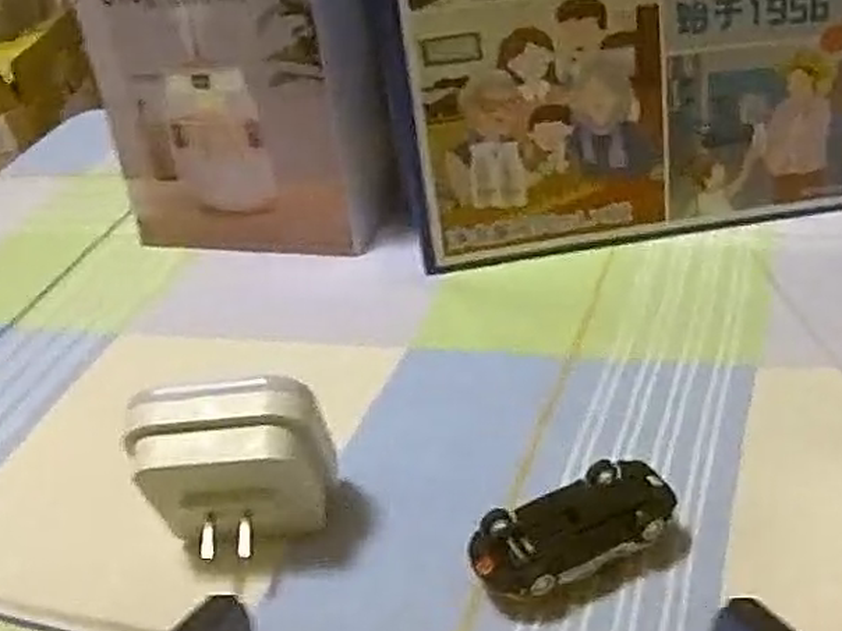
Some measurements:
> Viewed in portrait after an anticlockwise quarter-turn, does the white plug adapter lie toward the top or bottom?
bottom
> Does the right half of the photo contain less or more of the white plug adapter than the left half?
less
